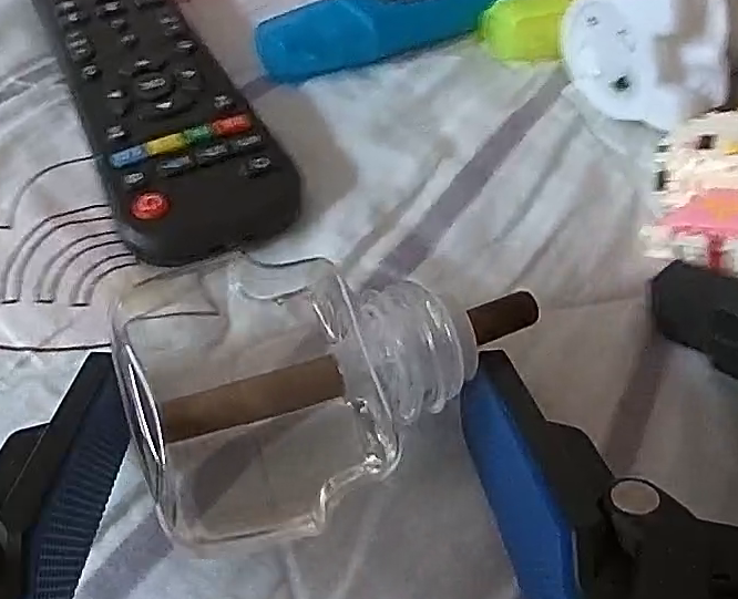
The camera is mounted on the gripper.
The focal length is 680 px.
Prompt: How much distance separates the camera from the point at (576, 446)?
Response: 9.3cm

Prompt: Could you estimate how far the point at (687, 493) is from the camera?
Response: 11.8cm

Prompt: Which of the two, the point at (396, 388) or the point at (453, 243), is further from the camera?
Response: The point at (453, 243)

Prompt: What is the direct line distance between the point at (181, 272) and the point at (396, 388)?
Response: 5.7cm

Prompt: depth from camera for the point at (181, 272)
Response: 13.9cm

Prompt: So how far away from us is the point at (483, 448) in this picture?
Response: 10.8cm

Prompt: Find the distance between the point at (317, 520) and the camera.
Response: 10.8cm

